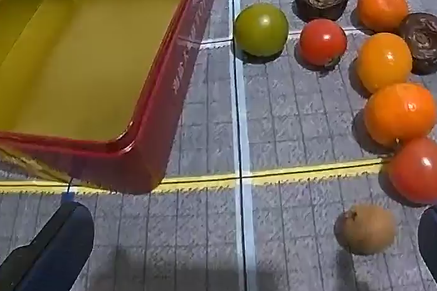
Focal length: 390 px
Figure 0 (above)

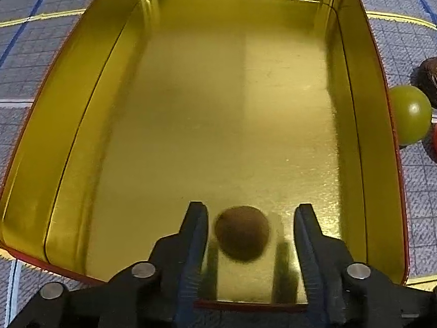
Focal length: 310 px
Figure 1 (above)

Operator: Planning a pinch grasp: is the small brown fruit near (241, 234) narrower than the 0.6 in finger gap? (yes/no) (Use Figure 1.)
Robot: no
